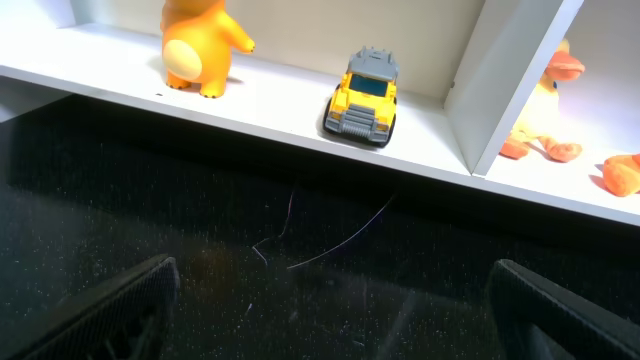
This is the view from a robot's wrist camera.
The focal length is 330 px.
Q1. Am I right that the yellow truck at x=358, y=118 is wider than 110 millimetres? Yes or no?
A1. No.

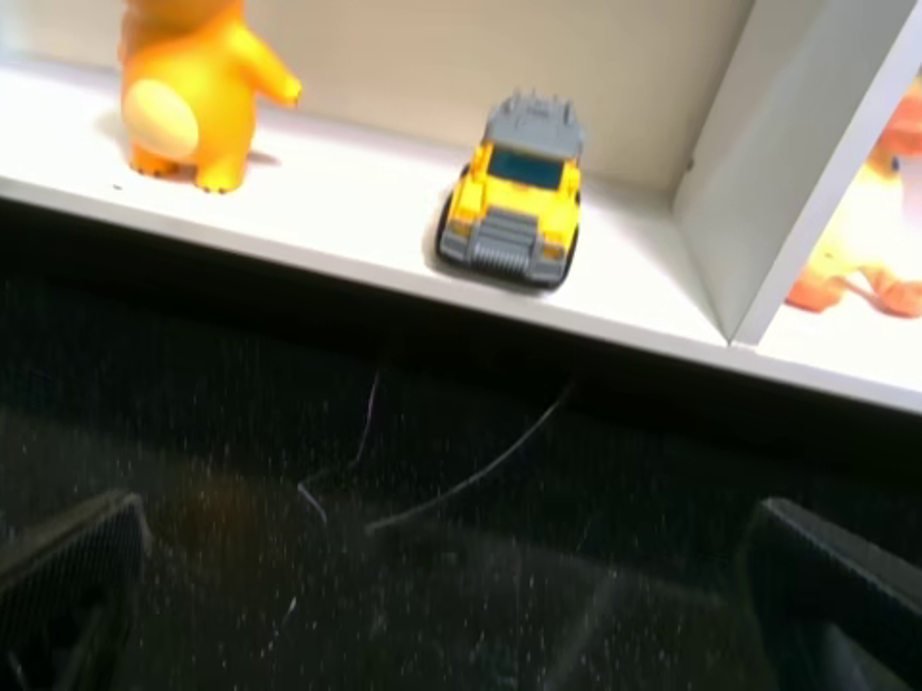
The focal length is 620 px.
Q2. Am I right that the yellow toy truck at x=508, y=231 is wider than 40 millimetres? Yes or no?
A2. Yes.

